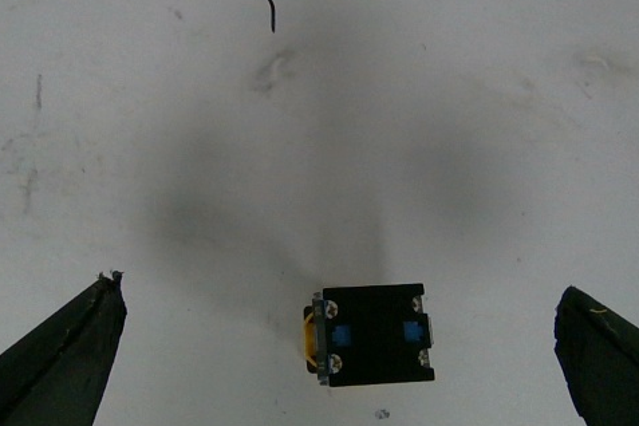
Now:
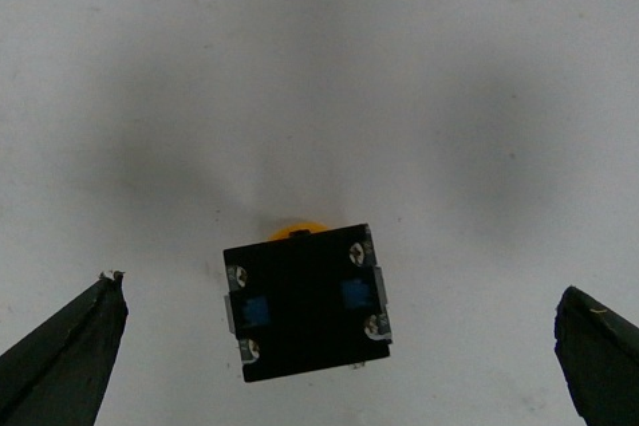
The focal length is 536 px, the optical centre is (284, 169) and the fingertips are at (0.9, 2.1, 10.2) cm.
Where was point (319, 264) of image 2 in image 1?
[389, 307]
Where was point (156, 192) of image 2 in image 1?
[234, 250]
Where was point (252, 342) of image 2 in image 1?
[337, 357]
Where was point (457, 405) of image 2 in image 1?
out of view
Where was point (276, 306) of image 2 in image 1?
[356, 333]
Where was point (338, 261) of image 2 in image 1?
[402, 307]
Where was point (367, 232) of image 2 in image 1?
[423, 290]
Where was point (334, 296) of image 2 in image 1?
[398, 332]
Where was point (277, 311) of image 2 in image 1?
[357, 337]
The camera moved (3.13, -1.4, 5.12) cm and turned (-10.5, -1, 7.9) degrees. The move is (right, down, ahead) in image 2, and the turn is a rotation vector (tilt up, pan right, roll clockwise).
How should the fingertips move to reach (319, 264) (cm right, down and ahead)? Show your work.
In image 1: (389, 307)
Lens distortion: small
With the camera's turn undone = (389, 307) rotated by (10.5, 1, -7.9) degrees = (407, 191)
Shift in x = 407 - 319 = 88 px
Pixels from centre = 407 - 284 = 123 px
Depth = (focal length · move right - pixels from centre · move ahead) / shift = (536 · 3.13 - 123 · 5.12) / 88 = (1677.68 - 629.76) / 88 = 1047.92 / 88 = 11.9 cm
Right of the camera = (x - centre x) · depth / focal length = (319 - 284) · 11.9 / 536 = 0.8 cm
Down from the camera = (y - centre y) · depth / focal length = (264 - 169) · 11.9 / 536 = 2.1 cm
Offset = (right, down, depth) - fingertips = (0.8, 2.1, 11.9) - (0.9, 2.1, 10.2) = (-0.1, 0.0, 1.7) cm
Between the fingers? no
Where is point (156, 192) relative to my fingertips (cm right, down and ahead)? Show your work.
In image 1: (234, 250)
Lens distortion: small
With the camera's turn undone = (234, 250) rotated by (10.5, 1, -7.9) degrees = (249, 157)
Shift in x = 249 - 156 = 93 px
Pixels from centre = 249 - 284 = -35 px
Depth = (focal length · move right - pixels from centre · move ahead) / shift = (536 · 3.13 - (-35) · 5.12) / 93 = (1677.68 - (-179.2)) / 93 = 1856.88 / 93 = 20.0 cm
Right of the camera = (x - centre x) · depth / focal length = (156 - 284) · 20.0 / 536 = -4.8 cm
Down from the camera = (y - centre y) · depth / focal length = (192 - 169) · 20.0 / 536 = 0.9 cm
Offset = (right, down, depth) - fingertips = (-4.8, 0.9, 20.0) - (0.9, 2.1, 10.2) = (-5.7, -1.2, 9.8) cm
Between the fingers? no
